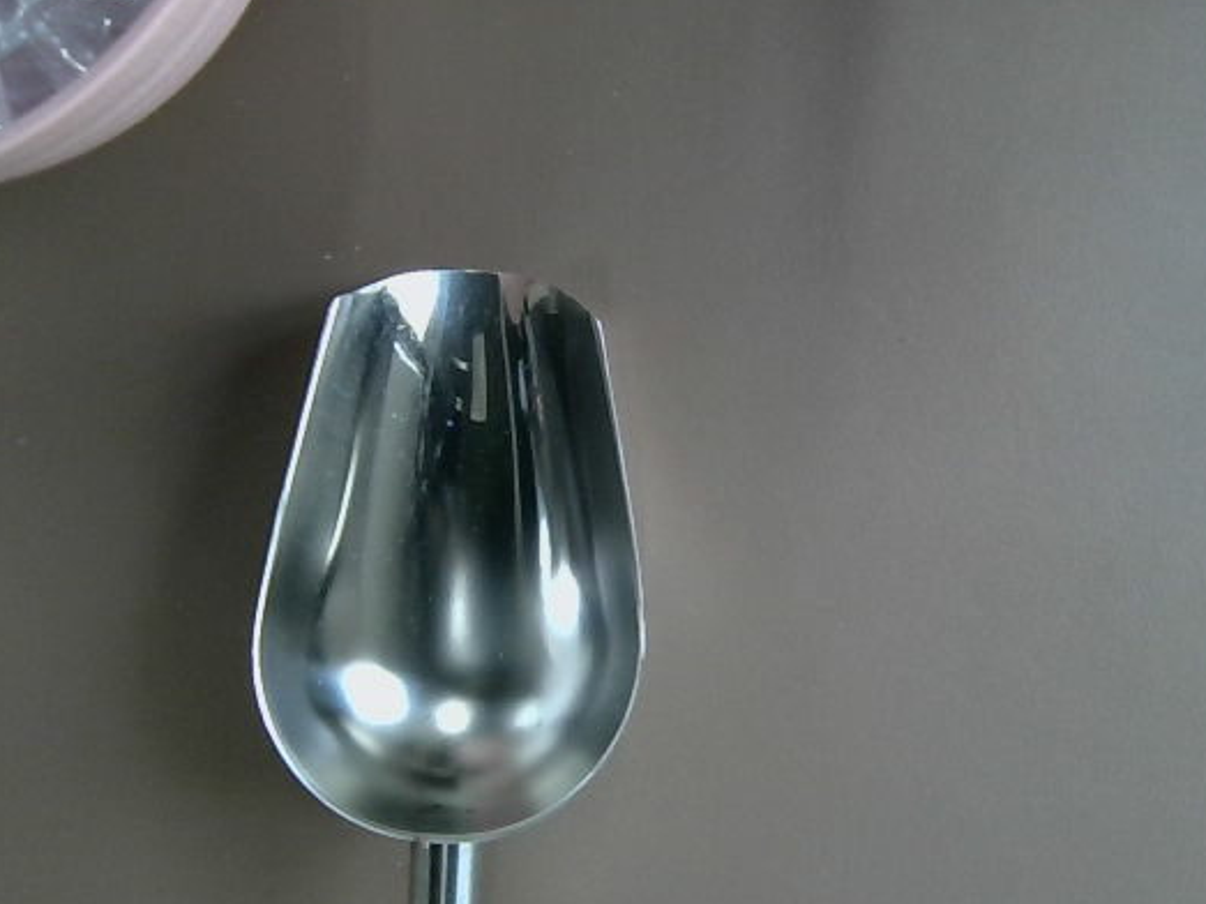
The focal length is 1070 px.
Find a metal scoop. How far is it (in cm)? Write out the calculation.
Position in the image: (448, 646)
Edge pixels: (255, 644), (624, 717)
Apparent span = sqrt((624 - 255)**2 + (717 - 644)**2) = 376 px
True span ~ 9.4 cm
Depth = focal length * true span / apparent span = 1070 * 9.4 / 376 = 26.8 cm
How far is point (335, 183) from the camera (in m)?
0.290
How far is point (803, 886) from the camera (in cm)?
32.5
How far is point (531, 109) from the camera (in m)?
0.289
